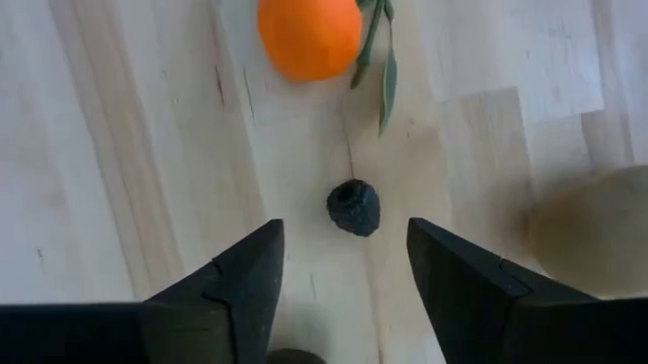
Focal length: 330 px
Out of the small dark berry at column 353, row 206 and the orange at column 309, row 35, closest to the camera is the orange.
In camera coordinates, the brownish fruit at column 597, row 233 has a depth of 13 centimetres.
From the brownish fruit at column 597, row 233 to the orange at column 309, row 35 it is 14 centimetres.
